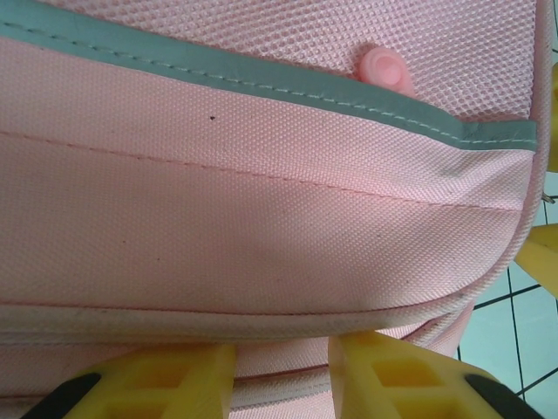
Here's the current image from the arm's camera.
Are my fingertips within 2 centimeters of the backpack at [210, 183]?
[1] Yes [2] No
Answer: [2]
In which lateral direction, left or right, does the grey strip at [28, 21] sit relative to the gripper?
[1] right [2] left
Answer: [2]
